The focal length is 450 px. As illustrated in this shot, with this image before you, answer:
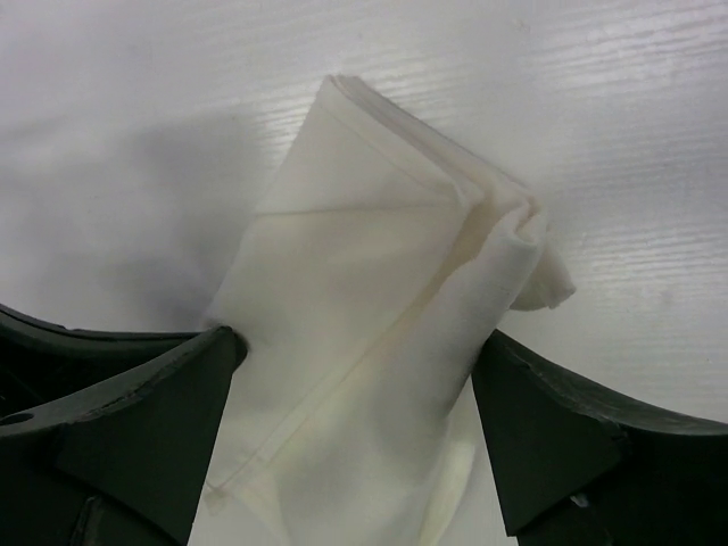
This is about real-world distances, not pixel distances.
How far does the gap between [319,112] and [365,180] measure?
36 mm

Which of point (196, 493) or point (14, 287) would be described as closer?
point (196, 493)

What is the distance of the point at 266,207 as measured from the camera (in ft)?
0.690

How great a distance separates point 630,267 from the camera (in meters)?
0.180

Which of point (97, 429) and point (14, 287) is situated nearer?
point (97, 429)

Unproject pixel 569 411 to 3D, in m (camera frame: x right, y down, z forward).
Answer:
(0.035, 0.023, 0.077)

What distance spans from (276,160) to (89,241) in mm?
129

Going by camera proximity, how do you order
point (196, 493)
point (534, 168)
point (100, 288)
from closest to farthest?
1. point (196, 493)
2. point (534, 168)
3. point (100, 288)

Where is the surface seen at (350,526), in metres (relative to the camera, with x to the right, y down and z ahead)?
(-0.008, 0.135, 0.241)

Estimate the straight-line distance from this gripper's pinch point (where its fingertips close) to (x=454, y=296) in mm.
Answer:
44

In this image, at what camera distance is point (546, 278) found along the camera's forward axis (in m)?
0.189

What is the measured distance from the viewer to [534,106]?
170mm

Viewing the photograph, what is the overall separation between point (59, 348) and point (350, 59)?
0.161 metres

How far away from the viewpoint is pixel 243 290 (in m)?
0.227

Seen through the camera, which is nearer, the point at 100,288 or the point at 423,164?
the point at 423,164

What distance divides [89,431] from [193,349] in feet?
0.152

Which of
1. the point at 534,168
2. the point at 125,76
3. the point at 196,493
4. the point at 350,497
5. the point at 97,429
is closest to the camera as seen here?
the point at 97,429

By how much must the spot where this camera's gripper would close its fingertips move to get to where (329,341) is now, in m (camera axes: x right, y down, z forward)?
(-0.013, 0.013, 0.071)

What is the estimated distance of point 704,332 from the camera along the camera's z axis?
18.1 centimetres

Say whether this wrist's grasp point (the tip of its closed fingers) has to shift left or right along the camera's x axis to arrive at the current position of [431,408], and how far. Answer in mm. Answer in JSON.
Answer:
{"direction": "right", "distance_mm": 33}

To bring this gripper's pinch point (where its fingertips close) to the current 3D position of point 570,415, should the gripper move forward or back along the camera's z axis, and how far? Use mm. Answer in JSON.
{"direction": "back", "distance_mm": 73}

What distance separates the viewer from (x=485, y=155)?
181 mm

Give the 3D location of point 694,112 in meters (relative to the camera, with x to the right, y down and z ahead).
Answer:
(0.116, -0.058, 0.157)

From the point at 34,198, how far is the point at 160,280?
8.8cm

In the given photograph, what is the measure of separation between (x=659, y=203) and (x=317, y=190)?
0.136 m

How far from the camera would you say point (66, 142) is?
0.763 ft

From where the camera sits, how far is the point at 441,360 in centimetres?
17.4
